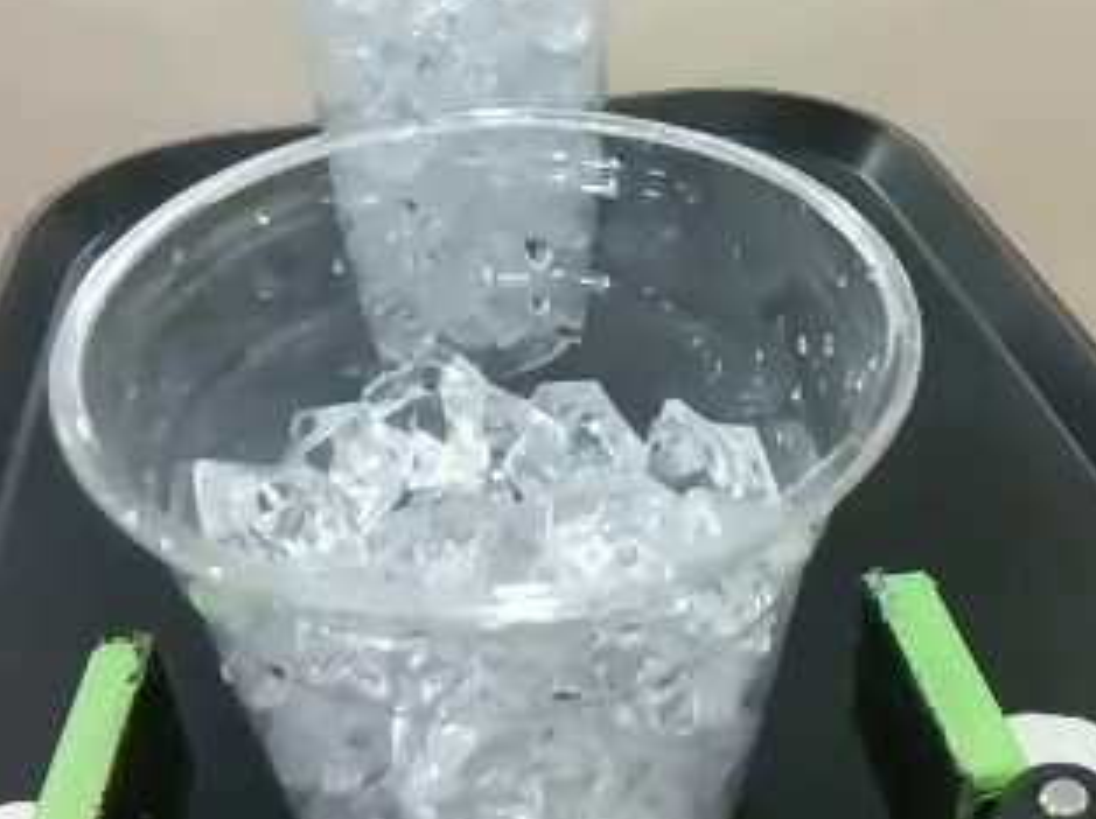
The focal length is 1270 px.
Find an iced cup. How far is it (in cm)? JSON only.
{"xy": [502, 642], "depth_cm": 10.5}
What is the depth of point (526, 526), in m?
0.151
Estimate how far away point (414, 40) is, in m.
0.249
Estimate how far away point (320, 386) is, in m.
0.169
